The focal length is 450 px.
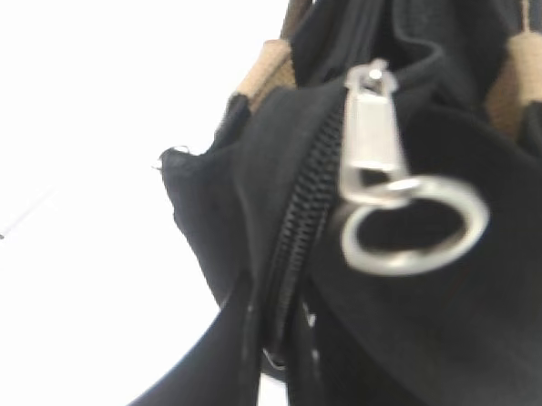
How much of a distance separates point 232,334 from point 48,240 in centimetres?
25.7

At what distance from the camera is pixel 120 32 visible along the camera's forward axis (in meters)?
0.401

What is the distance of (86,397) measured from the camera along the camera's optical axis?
24.9 cm

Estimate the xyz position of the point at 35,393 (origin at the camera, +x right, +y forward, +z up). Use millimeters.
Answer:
(-130, 252, -105)

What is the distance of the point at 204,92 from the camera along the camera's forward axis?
1.167 ft

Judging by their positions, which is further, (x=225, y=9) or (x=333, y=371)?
(x=225, y=9)

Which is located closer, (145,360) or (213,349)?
(213,349)

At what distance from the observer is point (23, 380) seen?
256 mm

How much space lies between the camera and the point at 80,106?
368mm

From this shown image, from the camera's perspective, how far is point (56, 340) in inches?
10.42

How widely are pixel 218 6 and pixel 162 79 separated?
0.098 m

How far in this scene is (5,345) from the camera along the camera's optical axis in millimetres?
268

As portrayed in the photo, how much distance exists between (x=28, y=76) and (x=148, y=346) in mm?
269

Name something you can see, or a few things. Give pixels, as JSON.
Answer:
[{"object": "zipper", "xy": [375, 154]}]

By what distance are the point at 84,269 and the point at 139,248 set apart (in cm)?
3.6

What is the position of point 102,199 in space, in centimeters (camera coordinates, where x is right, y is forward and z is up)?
(-11.7, 31.2, 0.2)

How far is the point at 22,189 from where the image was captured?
32.5 cm
